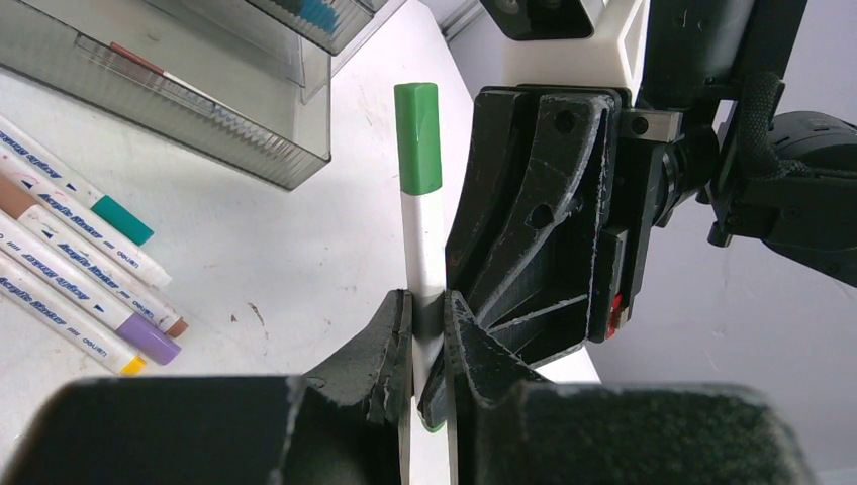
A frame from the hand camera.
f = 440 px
Which of the white marker at (25, 290) and the green-capped marker at (417, 123) is at the greater distance from the camera? Return JSON. Answer: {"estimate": "white marker"}
Tell me the distance from the camera to the brown marker at (19, 206). Give it in m. Roughly is fine. Return JSON. Answer: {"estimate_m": 0.21}
What is the longest dimension of the green-capped marker at (417, 123) (m)? Roughly is fine. Return JSON. Answer: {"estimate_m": 0.09}
